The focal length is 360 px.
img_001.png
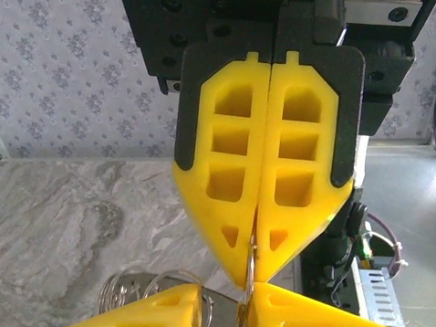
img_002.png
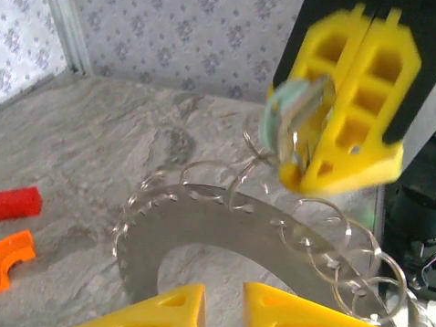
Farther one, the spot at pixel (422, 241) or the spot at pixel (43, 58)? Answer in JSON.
{"answer": "spot at pixel (43, 58)"}
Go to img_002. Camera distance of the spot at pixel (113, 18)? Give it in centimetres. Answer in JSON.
{"answer_cm": 81.5}
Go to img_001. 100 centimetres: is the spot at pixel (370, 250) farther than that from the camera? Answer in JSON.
{"answer": false}
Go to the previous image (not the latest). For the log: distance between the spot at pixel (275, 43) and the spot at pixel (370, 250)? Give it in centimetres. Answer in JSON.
{"answer_cm": 50.0}
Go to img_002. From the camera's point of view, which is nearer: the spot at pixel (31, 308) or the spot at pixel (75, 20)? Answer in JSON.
{"answer": "spot at pixel (31, 308)"}
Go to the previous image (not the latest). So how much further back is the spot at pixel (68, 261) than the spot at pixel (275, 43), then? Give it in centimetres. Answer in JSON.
{"answer_cm": 45.1}
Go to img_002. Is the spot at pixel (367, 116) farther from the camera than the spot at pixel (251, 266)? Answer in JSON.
{"answer": false}
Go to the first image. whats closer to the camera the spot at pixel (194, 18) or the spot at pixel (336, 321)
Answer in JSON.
{"answer": "spot at pixel (336, 321)"}
